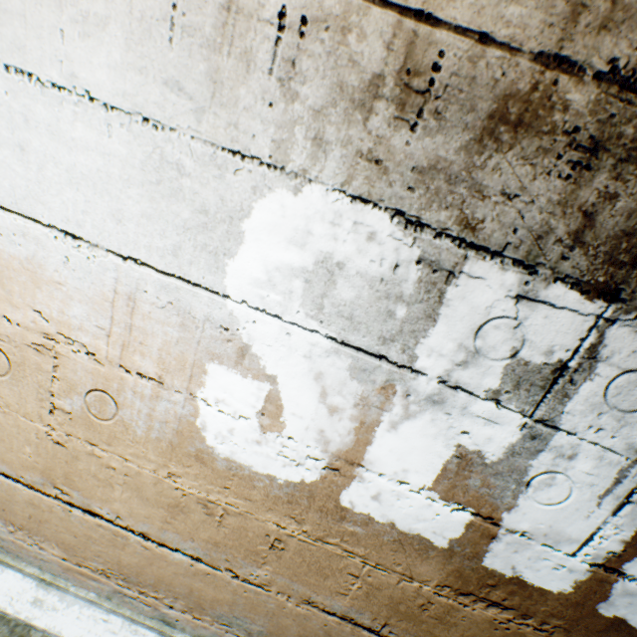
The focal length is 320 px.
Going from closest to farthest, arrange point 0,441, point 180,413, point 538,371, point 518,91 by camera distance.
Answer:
point 518,91 < point 538,371 < point 180,413 < point 0,441

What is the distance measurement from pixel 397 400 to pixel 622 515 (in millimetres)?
666

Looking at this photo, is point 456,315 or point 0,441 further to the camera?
point 0,441

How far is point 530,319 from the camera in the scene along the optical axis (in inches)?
28.8

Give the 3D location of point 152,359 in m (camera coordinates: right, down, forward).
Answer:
(-0.48, 0.12, 0.92)

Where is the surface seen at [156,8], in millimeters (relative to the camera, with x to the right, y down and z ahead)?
(-333, -639, 656)

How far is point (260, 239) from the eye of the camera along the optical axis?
0.77 m

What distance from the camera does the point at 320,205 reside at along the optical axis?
728 mm

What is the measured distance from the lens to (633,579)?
894 mm

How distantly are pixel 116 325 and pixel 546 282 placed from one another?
3.62 ft

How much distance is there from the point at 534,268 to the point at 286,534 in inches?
41.9

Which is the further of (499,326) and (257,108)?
(499,326)

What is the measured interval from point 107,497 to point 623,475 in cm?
157

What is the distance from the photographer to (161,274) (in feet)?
2.75

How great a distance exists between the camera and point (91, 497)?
3.73 ft

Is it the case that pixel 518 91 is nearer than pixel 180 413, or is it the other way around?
pixel 518 91

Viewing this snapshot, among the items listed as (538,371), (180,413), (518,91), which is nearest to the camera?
(518,91)

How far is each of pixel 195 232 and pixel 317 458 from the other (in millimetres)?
709

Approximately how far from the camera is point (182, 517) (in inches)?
43.1

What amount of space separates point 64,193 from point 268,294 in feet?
1.91

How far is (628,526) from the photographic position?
847mm

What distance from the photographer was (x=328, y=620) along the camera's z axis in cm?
114

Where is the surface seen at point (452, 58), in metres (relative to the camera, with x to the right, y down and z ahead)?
(0.25, -0.49, 0.60)
